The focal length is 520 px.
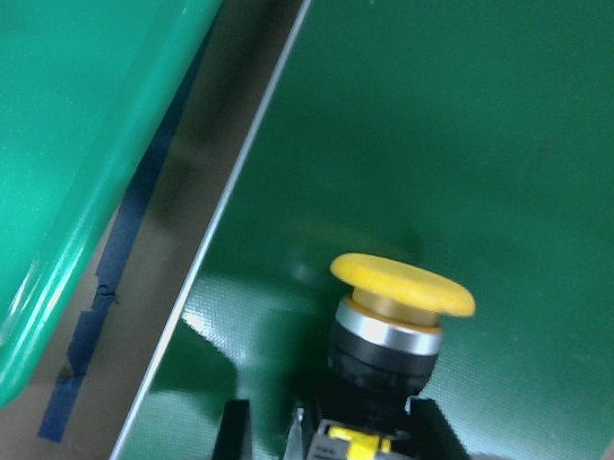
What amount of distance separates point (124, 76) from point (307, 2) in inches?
3.55

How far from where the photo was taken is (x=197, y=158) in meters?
0.211

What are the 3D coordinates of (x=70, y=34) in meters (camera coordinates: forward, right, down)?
(0.194, -0.088, -0.073)

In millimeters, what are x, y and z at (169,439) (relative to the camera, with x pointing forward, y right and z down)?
(157, -42, 64)

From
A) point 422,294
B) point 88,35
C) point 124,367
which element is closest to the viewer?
point 422,294

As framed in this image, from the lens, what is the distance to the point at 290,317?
0.514 feet

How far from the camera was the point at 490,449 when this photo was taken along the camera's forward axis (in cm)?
17.5

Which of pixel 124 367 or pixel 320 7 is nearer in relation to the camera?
pixel 320 7

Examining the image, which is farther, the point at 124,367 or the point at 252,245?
the point at 124,367

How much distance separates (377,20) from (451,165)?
0.047 m

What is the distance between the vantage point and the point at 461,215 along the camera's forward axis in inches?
6.28

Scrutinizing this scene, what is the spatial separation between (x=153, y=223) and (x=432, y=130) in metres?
0.118

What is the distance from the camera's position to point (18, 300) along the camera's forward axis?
20.5 centimetres

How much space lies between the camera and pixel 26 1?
19.0 cm

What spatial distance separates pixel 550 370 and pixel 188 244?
0.142m

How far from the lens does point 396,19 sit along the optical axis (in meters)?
0.147

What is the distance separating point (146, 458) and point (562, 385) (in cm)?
13.6

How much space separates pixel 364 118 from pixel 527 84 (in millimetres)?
50

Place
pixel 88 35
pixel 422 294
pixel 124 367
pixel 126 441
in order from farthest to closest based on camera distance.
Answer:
pixel 124 367
pixel 88 35
pixel 126 441
pixel 422 294

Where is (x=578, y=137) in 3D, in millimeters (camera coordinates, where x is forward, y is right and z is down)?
(161, 82, -28)

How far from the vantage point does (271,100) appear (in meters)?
0.144

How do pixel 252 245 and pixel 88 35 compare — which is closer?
pixel 252 245

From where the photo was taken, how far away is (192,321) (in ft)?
0.500
